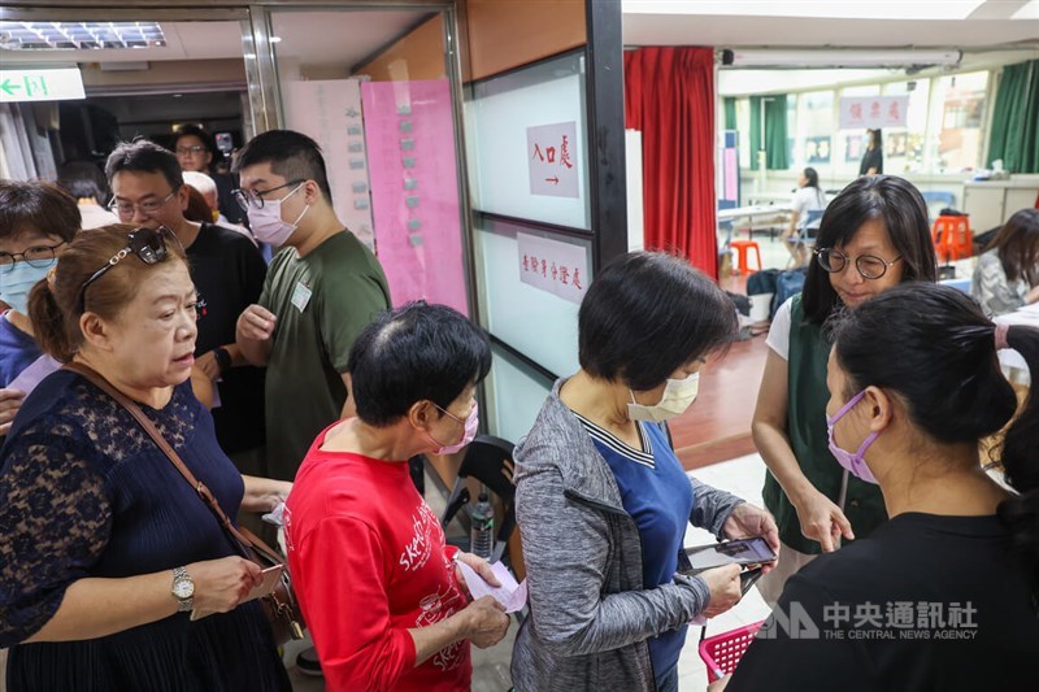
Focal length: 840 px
When the purple face mask located at 847,456 and the round wire-rim glasses located at 860,262 are compared by camera distance, the farther is the round wire-rim glasses.
The distance from the camera to the man wearing white face mask located at 303,294 is 174 cm.
At its longest, the round wire-rim glasses located at 860,262 measures roughly 14 cm.
Seen from the camera, the brown leather bag located at 238,536 lies at a depth of 127 cm.
